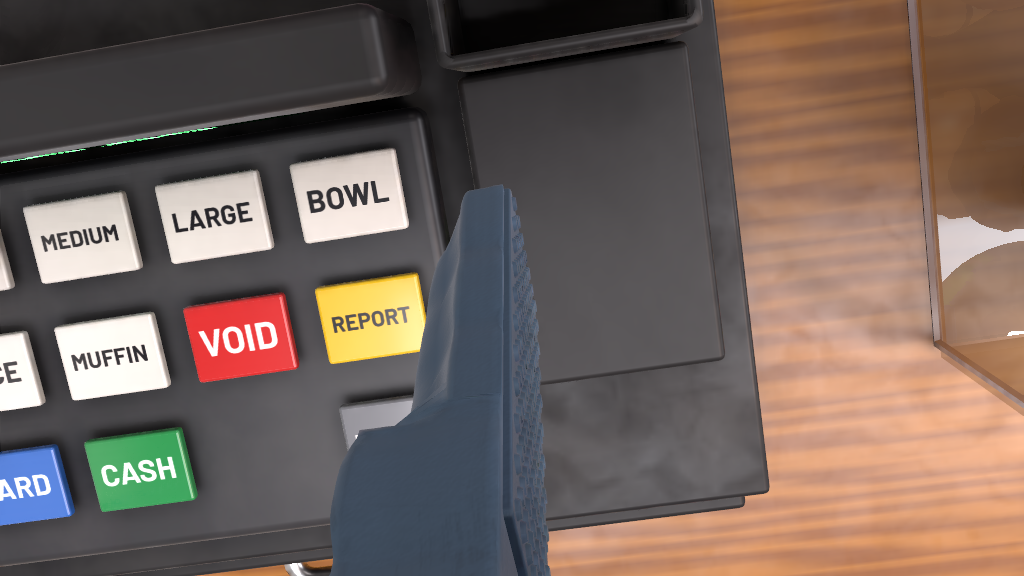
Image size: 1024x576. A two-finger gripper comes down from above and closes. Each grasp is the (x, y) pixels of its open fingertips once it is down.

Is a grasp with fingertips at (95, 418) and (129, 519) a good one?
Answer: Yes

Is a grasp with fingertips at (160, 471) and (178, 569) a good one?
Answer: No

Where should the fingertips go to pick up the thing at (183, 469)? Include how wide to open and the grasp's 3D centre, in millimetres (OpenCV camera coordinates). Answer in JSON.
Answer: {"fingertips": [[139, 413], [161, 513]], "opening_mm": 45, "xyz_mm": [-154, 75, 409]}

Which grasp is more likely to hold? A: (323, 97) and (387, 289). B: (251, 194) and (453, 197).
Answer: A

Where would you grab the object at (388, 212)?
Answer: [[339, 124], [366, 261]]

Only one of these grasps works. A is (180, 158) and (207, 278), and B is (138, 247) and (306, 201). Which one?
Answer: A

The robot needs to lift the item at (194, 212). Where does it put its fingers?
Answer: [[209, 152], [234, 276]]

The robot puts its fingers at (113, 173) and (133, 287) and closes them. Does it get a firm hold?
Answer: Yes

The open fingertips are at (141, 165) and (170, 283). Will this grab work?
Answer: No

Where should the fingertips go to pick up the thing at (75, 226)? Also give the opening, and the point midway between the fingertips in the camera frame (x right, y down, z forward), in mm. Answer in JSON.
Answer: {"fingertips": [[67, 175], [110, 293]], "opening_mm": 50, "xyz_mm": [-171, -21, 390]}

